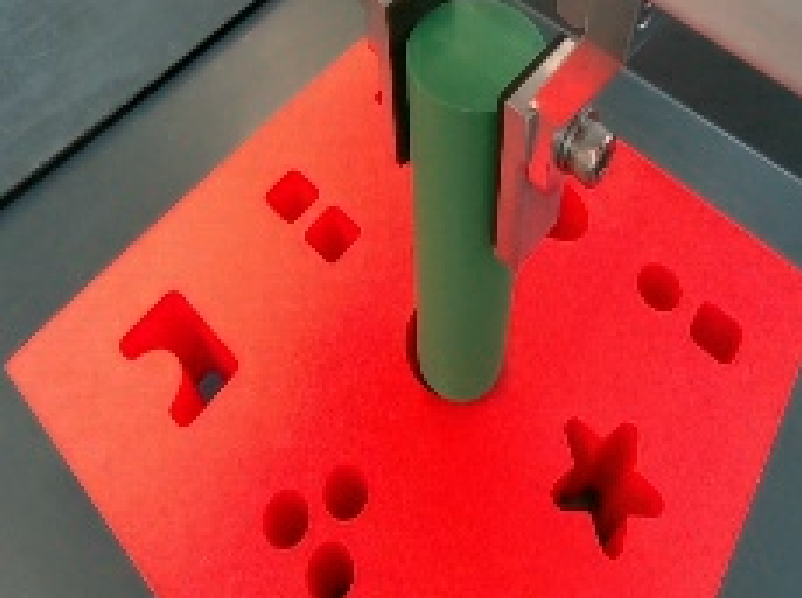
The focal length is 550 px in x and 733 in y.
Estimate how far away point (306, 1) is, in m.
0.36
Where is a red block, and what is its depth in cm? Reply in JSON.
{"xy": [239, 396], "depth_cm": 19.4}
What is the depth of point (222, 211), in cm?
23.0
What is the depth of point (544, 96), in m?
0.11
